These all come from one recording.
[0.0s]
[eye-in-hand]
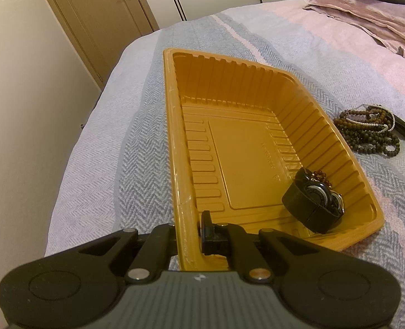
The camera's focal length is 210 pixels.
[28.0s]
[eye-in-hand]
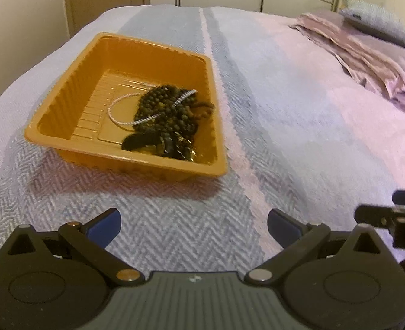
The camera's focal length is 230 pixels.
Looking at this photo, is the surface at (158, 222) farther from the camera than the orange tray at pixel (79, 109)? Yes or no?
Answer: No.
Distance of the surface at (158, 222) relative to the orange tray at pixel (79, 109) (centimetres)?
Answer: 20.3
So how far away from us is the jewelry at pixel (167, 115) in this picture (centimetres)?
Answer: 29.7
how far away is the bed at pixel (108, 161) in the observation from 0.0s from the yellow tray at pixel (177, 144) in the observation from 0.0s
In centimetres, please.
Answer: 23.7
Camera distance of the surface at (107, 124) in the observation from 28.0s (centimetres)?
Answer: 29.4
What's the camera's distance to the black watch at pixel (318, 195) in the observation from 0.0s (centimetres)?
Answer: 19.9
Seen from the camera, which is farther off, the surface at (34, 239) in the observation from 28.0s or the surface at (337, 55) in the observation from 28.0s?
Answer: surface at (337, 55) in the observation from 28.0s
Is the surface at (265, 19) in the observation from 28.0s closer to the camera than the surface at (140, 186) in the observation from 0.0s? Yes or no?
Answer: No.
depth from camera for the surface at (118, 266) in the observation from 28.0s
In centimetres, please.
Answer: 6.4
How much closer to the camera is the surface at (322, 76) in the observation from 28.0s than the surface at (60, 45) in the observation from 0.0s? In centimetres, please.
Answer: 87.1
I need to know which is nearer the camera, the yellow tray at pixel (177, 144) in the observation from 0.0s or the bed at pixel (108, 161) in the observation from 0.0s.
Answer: yellow tray
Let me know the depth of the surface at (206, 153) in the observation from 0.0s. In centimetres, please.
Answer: 22.9
